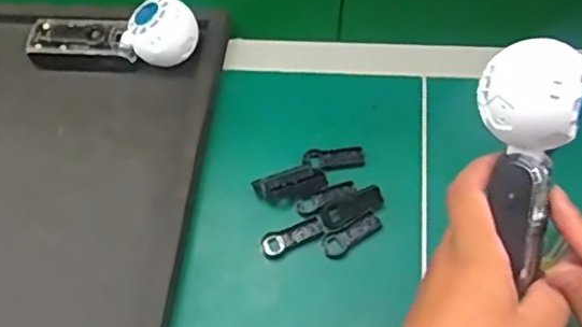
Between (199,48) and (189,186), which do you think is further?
(199,48)

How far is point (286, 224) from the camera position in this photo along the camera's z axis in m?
0.54

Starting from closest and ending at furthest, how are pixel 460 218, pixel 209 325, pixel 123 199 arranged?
pixel 460 218 < pixel 209 325 < pixel 123 199

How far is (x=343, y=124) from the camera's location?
592mm

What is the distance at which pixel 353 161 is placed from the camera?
56.8cm

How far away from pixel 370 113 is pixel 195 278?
22.3 centimetres

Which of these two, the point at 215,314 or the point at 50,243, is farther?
the point at 50,243

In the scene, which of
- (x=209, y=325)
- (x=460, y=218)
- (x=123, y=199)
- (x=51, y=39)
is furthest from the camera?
(x=51, y=39)

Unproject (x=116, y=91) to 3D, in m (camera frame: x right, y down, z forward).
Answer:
(-0.168, -0.069, 0.609)

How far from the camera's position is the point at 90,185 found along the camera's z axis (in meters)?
0.58

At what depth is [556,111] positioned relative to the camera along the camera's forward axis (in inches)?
13.57

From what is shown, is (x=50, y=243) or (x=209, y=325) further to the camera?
(x=50, y=243)

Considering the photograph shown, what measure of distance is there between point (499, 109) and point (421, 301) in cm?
12.1

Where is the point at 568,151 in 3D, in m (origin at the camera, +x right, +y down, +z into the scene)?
(0.276, -0.012, 0.630)

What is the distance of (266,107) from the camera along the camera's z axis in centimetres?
59.6

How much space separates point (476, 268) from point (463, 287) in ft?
0.04

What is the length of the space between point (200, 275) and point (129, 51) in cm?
23.9

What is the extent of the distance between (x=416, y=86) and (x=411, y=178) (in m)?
0.10

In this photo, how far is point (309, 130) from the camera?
586 mm

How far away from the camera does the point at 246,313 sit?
19.82 inches

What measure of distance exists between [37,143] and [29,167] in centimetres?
2.4

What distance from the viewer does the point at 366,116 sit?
59.5 centimetres

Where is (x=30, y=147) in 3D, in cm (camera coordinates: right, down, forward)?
(-24.8, -1.5, 60.2)
